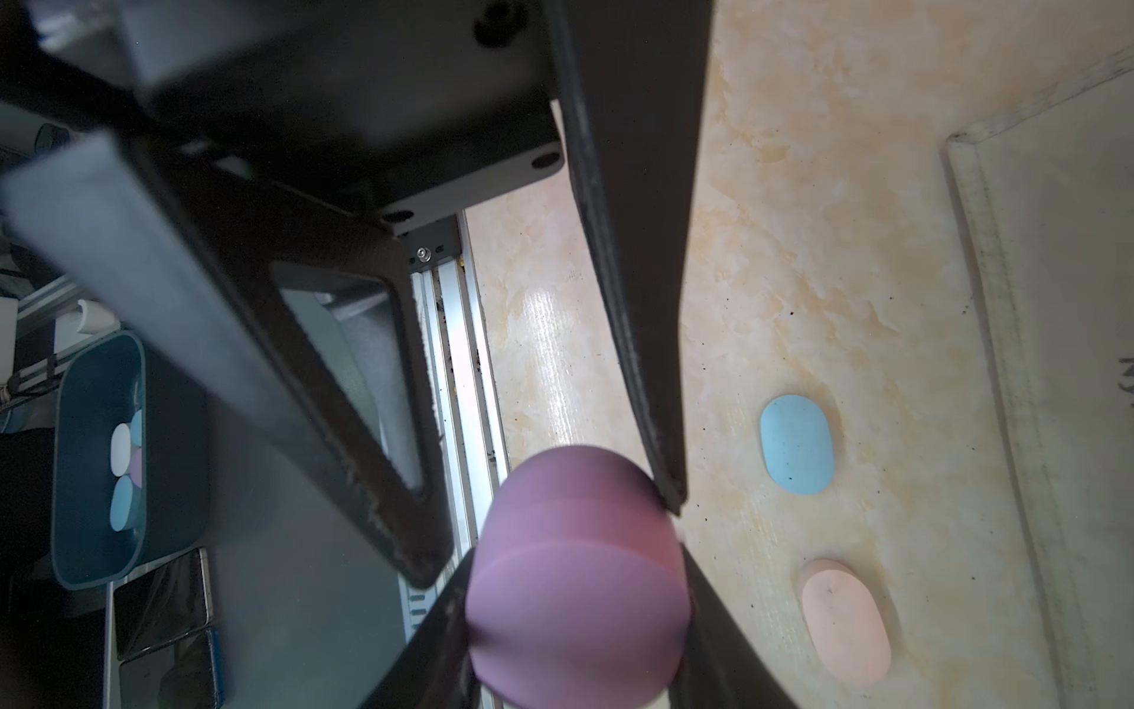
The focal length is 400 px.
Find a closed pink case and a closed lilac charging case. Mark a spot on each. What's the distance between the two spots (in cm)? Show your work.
Closed pink case: pixel (845, 619), depth: about 23.7 cm
Closed lilac charging case: pixel (576, 589), depth: about 7.0 cm
Difference across the image: about 19.9 cm
Depth difference = 23.7 - 7.0 = 16.7 cm
Straight-line distance = sqrt(difference across the image^2 + depth difference^2) = sqrt(19.9^2 + 16.7^2) = 26.0 cm
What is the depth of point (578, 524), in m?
0.070
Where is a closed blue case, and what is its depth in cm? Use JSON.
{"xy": [798, 452], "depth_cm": 25.6}
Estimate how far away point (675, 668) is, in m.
0.074
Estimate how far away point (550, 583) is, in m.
0.070
